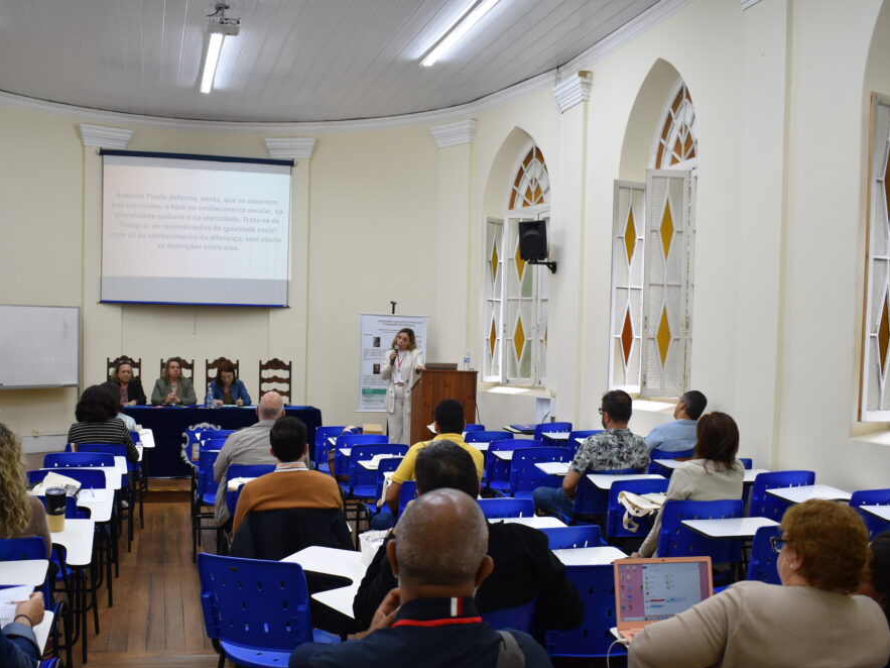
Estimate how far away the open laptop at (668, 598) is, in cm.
250.6
